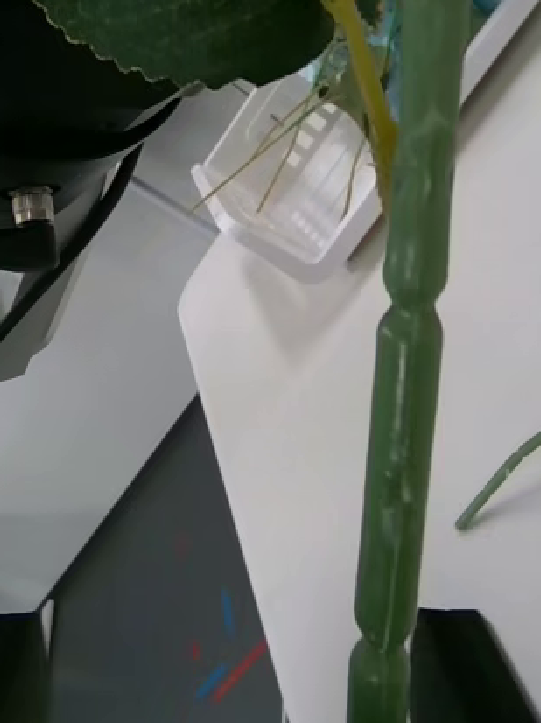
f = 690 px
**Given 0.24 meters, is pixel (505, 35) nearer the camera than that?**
No.

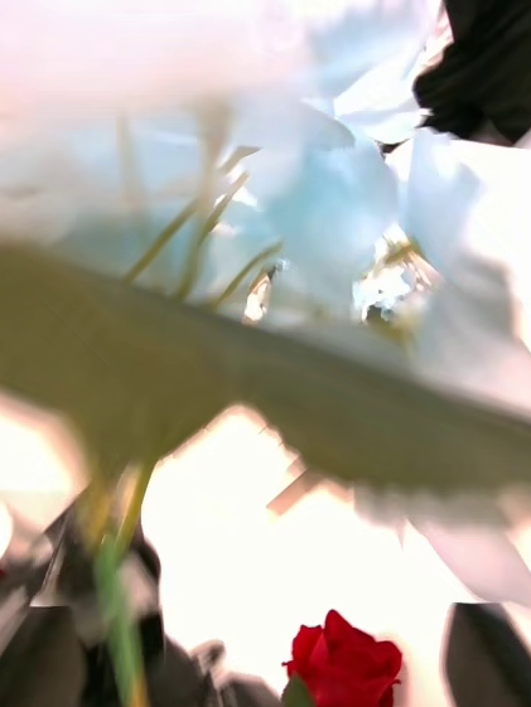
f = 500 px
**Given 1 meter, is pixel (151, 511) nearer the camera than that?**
Yes.

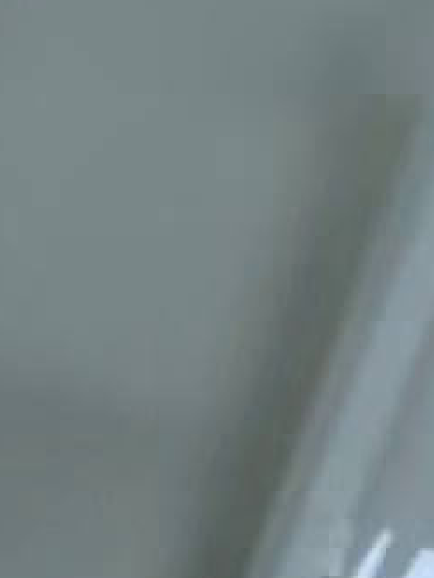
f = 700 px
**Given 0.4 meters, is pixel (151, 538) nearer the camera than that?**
Yes.

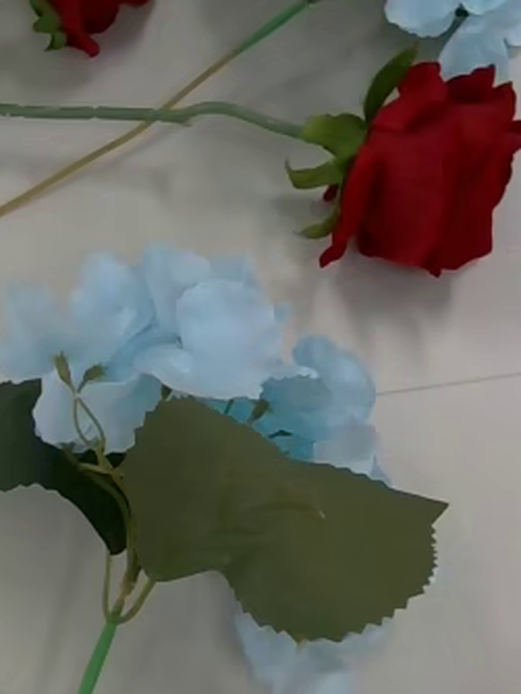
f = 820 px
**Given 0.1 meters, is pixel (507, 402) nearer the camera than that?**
No.

